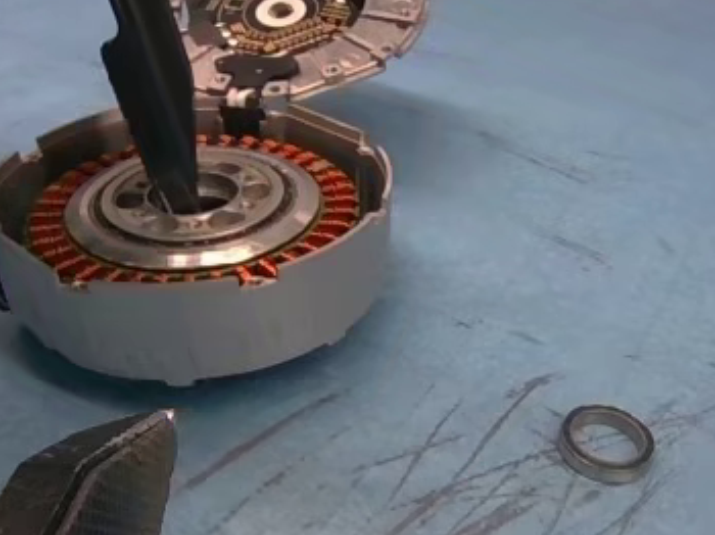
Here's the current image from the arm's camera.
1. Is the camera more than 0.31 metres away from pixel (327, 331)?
nope
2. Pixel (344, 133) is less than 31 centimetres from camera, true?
yep
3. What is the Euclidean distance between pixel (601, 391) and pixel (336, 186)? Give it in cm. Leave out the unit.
8.1
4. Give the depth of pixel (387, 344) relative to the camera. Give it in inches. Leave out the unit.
7.8
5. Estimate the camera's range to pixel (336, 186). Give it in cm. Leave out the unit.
20.3
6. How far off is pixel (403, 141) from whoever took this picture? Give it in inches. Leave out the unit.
11.3
